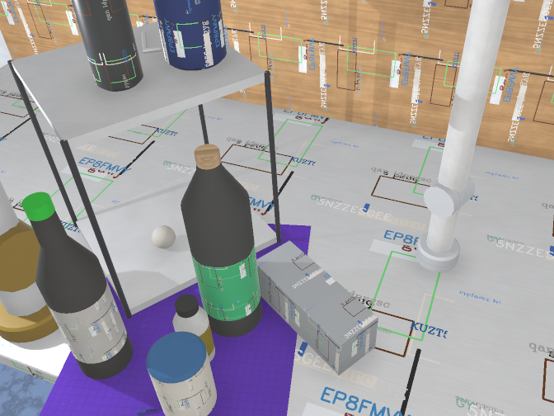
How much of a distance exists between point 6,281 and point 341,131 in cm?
74.9

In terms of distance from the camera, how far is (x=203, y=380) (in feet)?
2.25

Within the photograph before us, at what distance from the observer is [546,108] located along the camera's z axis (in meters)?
1.05

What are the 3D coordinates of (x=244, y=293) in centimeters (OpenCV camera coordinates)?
(-4.6, 12.1, 77.4)

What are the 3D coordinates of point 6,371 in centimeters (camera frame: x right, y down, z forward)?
(-85.4, 51.5, 177.3)

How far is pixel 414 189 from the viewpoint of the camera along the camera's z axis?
3.500 ft

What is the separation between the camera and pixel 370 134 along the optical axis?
3.992 feet

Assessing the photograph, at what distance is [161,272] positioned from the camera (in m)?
0.92

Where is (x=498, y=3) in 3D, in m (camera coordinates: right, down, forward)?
(0.254, -0.234, 0.613)

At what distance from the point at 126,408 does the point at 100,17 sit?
50.6cm

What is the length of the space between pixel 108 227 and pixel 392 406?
1.928 feet

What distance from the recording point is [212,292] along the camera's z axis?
0.77 metres

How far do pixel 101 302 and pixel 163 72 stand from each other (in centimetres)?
32.3

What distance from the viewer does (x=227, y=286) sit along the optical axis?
751 millimetres

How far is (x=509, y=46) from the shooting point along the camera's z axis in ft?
3.31

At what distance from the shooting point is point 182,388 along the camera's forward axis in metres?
0.67

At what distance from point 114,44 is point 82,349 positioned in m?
0.40

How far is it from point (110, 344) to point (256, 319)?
21.2 centimetres
